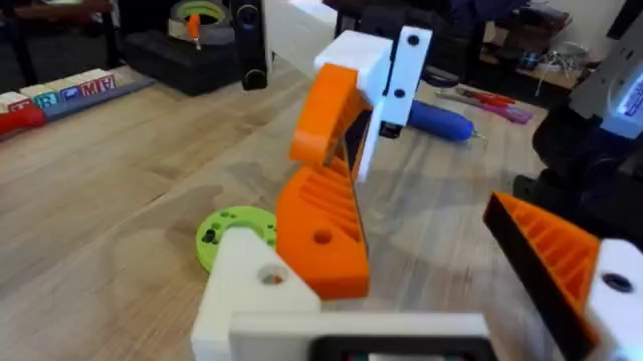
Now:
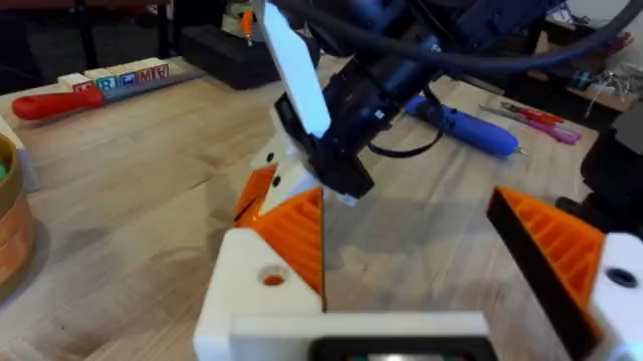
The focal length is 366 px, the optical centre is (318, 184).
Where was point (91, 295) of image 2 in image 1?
[45, 329]
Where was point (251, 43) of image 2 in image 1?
[200, 47]
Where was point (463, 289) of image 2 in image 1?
[433, 275]
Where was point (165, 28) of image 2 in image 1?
[112, 36]
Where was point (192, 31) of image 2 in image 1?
[136, 39]
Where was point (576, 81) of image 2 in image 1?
[524, 62]
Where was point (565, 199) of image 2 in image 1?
[521, 177]
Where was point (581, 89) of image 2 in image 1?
[529, 70]
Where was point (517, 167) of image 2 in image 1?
[476, 151]
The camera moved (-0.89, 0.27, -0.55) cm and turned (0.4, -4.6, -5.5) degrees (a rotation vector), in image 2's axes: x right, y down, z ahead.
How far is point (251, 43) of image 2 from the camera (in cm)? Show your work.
Same point in image 1: (200, 47)
Lens distortion: small
With the camera's turn undone = (200, 47) rotated by (-0.4, 4.6, 5.5) degrees = (245, 44)
Shift in x = 245 − 251 = -6 px, too small to triangulate
Depth by eye ≈ 65.7 cm
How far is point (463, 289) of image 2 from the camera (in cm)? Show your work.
Same point in image 1: (433, 275)
Lens distortion: small
With the camera's turn undone = (433, 275) rotated by (-0.4, 4.6, 5.5) degrees = (457, 293)
Shift in x = 457 − 463 = -6 px, too small to triangulate
Depth by eye ≈ 37.4 cm
